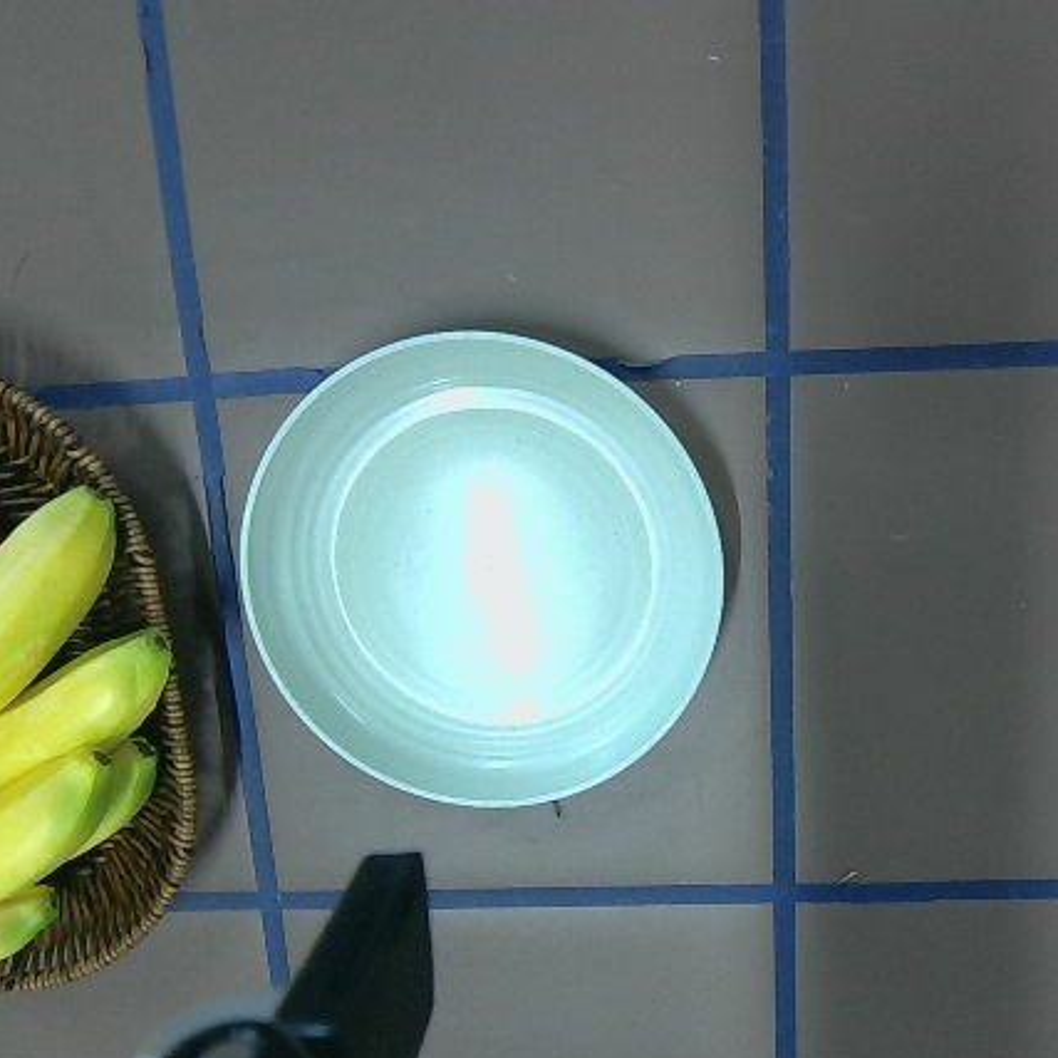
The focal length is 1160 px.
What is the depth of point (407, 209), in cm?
45.5
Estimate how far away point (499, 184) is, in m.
0.452
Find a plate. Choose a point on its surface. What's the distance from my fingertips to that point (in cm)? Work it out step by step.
Where the fingertips would meet: at (775, 872), depth: about 15.9 cm
Plate: at (484, 568), depth: about 48.5 cm
Ahead = object depth - fingertip depth = 48.5 - 15.9 = 32.6 cm
Right of the fingertips: about -9.8 cm
Down from the fingertips: about -4.8 cm
Distance = sqrt(ahead^2 + right^2 + down^2) = sqrt(32.6^2 + (-9.8)^2 + (-4.8)^2) = 34.4 cm
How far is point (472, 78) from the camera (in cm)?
44.3
